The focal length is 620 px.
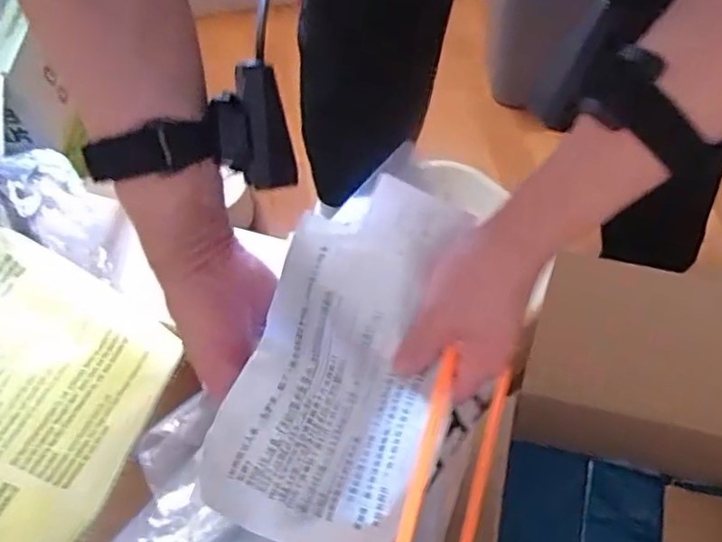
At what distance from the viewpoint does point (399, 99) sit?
602 mm

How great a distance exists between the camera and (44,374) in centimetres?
44.3

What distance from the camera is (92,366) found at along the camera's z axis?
0.45 meters

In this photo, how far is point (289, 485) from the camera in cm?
33.2

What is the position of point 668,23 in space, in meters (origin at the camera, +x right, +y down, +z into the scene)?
(0.147, -0.116, 0.294)

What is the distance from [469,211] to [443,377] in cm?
11.5

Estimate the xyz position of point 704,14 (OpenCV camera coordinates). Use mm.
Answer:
(153, -112, 273)

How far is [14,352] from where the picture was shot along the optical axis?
1.459 feet

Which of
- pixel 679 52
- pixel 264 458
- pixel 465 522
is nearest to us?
pixel 679 52

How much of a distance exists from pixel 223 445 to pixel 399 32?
415mm

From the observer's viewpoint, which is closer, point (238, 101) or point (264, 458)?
point (264, 458)

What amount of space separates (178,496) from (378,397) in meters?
0.12

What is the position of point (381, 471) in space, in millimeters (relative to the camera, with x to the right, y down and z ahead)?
(13, 118, 348)

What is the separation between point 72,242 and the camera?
22.83 inches

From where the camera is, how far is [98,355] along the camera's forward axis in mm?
456

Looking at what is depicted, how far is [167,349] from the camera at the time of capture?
0.49m

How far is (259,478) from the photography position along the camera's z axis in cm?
32.8

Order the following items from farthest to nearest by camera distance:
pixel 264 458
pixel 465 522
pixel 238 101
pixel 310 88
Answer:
pixel 310 88 > pixel 465 522 > pixel 238 101 > pixel 264 458

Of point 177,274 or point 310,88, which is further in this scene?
point 310,88

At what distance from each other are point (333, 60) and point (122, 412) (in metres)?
0.35

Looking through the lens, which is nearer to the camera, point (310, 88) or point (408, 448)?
point (408, 448)

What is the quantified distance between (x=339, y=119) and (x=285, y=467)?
363 mm

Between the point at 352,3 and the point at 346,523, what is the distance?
0.43 metres
